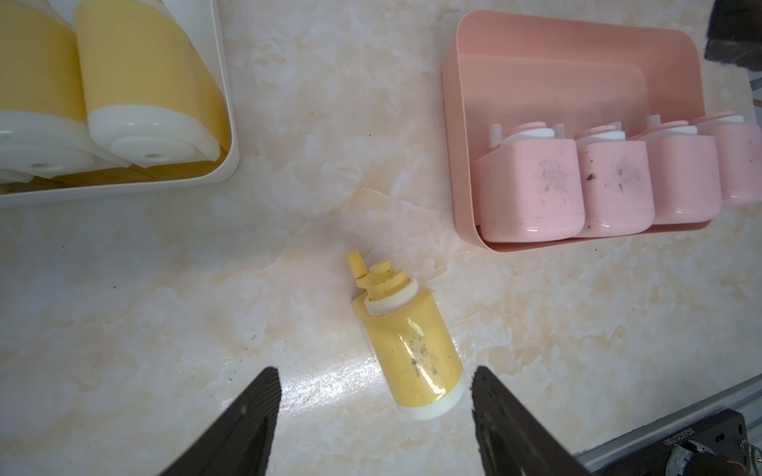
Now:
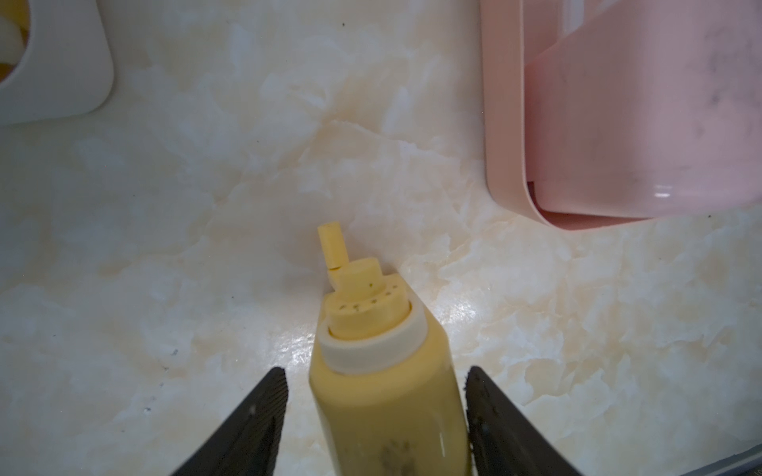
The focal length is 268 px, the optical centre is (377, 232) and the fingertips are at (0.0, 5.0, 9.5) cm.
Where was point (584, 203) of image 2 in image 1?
[503, 235]
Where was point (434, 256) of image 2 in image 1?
[424, 272]
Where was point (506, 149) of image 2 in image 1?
[464, 207]
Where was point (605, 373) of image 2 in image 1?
[543, 358]
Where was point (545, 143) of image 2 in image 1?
[483, 204]
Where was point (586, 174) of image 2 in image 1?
[502, 220]
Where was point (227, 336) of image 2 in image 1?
[289, 326]
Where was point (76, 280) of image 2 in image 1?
[196, 285]
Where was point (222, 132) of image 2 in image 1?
[297, 193]
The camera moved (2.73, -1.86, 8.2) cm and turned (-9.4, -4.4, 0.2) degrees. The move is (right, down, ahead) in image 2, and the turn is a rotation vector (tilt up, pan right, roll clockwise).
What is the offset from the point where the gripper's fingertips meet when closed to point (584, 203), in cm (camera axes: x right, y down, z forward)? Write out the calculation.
Same point in image 1: (503, 235)
Lens distortion: small
Corrected for the turn = (503, 235) rotated by (9.4, 4.4, -0.2) degrees = (531, 189)
Disparity in x = 531 − 584 = -53 px
Pixels from centre = 531 − 377 = 154 px
Depth = (focal length × move right − pixels from centre × move ahead) / disparity = (268 × 2.73 − 154 × 8.2) / (-53) = (731.64 − 1262.8) / (-53) = -531.16 / (-53) = 10.0 cm
Right of the camera = (x − centre x) × depth / focal length = (584 − 377) × 10.0 / 268 = 7.7 cm
Down from the camera = (y − centre y) × depth / focal length = (203 − 232) × 10.0 / 268 = -1.1 cm
Offset = (right, down, depth) − fingertips = (7.7, -1.1, 10.0) − (0.0, 5.0, 9.5) = (7.7, -6.1, 0.5) cm
Between the fingers? no
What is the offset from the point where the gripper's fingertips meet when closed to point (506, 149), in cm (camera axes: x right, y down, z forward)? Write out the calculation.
Same point in image 1: (464, 207)
Lens distortion: small
Corrected for the turn = (464, 207) rotated by (9.4, 4.4, -0.2) degrees = (490, 160)
Disparity in x = 490 − 506 = -16 px
Pixels from centre = 490 − 377 = 113 px
Depth = (focal length × move right − pixels from centre × move ahead) / disparity = (268 × 2.73 − 113 × 8.2) / (-16) = (731.64 − 926.6) / (-16) = -194.96 / (-16) = 12.2 cm
Right of the camera ≈ 5.9 cm
Down from the camera ≈ -3.5 cm
Offset = (right, down, depth) − fingertips = (5.9, -3.5, 12.2) − (0.0, 5.0, 9.5) = (5.9, -8.5, 2.7) cm
Between the fingers? no
